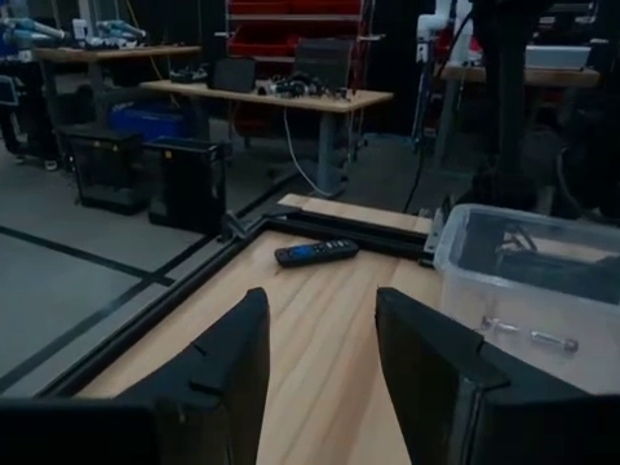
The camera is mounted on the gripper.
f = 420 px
Q: Order the point at 133,138 and the point at 208,265 by distance to the camera: which is closest?
a) the point at 208,265 b) the point at 133,138
A: a
Q: Is the point at 539,62 more than 1.2 m from where the picture was taken?
a) No b) Yes
A: b
Q: Given the point at 401,160 and the point at 395,194, return the one closer to the camera.
a) the point at 401,160 b) the point at 395,194
A: b
